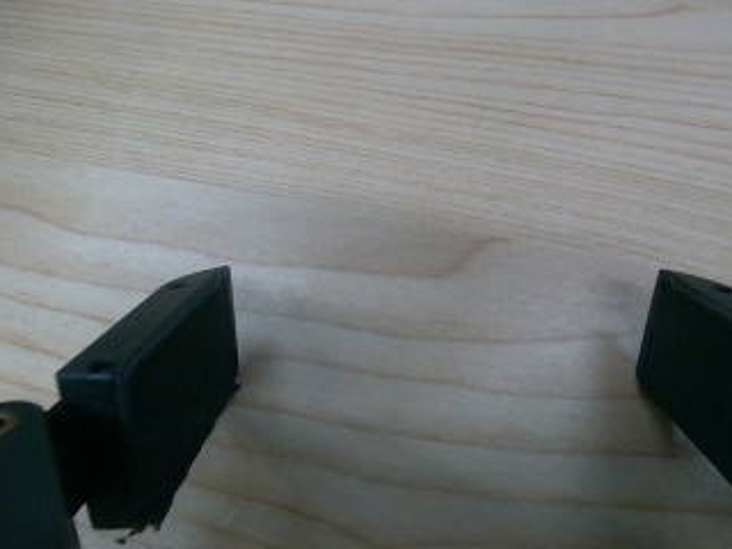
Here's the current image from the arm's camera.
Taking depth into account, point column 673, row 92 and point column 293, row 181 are 10.6 cm apart.
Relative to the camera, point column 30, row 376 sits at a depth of 10.4 cm.
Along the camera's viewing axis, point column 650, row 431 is 9.2 cm out.
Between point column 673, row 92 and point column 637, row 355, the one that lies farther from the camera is point column 673, row 92.
